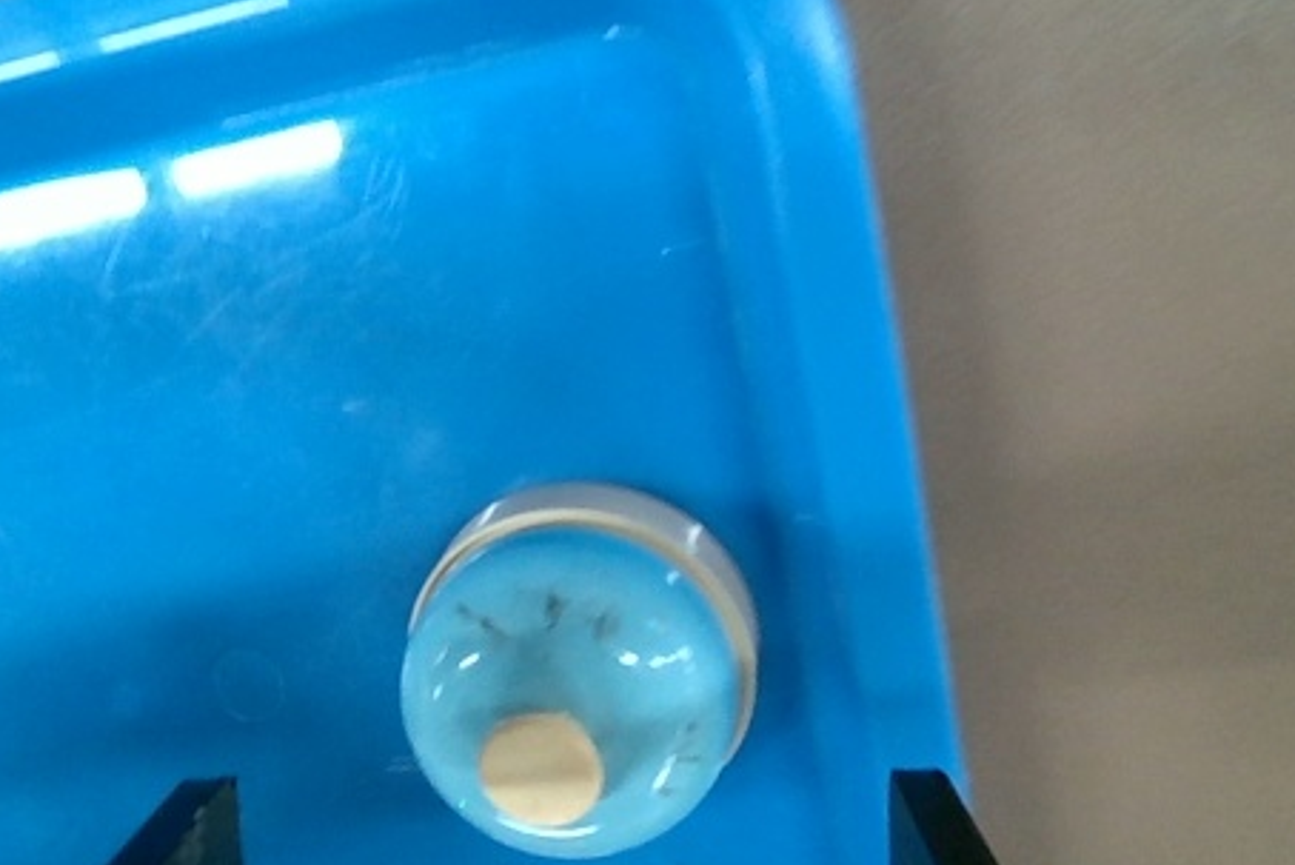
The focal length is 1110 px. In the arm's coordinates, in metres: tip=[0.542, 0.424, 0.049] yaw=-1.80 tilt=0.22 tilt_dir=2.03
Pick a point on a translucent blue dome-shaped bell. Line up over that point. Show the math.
Translucent blue dome-shaped bell: at (583, 629)
Going straight down, the gripper lands at: (570, 776)
Gap right in the picture: about 0.000 m
Gap up in the picture: about 0.021 m
Picture right, in the arm's axes = (cos(yaw), sin(yaw)) = (cos(-1.80), sin(-1.80)) = (-0.227, -0.974)
Picture up, in the arm's axes = (-sin(yaw), cos(yaw)) = (0.974, -0.227)
Move = gap right * picture right + gap up * picture up = 0.000 * (-0.227, -0.974) + 0.021 * (0.974, -0.227) = (0.020, -0.005) m
Goal = tip + move = (0.542, 0.424) + (0.020, -0.005) = (0.562, 0.419) m
Distance to move = sqrt(0.020^2 + (-0.005)^2) = 0.021 m
Lined up before moving (within 0.02 m)? 0.021 >= 0.02, so no
